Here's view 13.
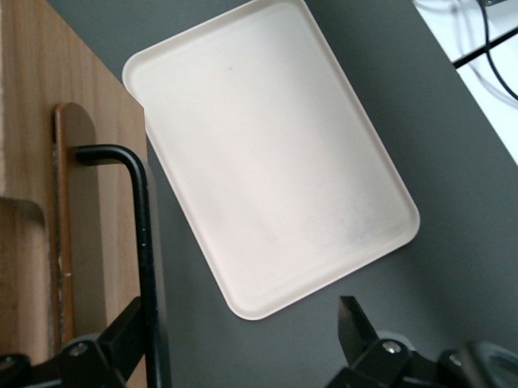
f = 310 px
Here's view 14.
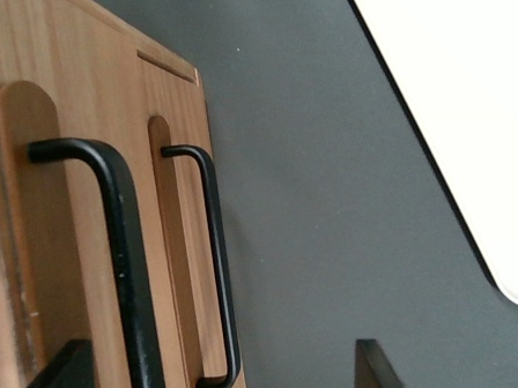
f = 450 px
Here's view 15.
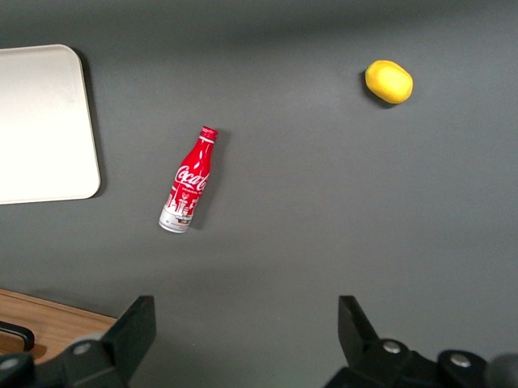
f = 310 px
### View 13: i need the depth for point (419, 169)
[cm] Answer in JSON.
{"result_cm": 41.9}

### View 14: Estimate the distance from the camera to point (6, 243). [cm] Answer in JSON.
{"result_cm": 14.6}

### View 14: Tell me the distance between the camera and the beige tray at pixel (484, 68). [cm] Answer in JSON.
{"result_cm": 37.4}

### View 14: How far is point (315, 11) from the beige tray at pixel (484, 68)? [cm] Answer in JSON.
{"result_cm": 15.1}

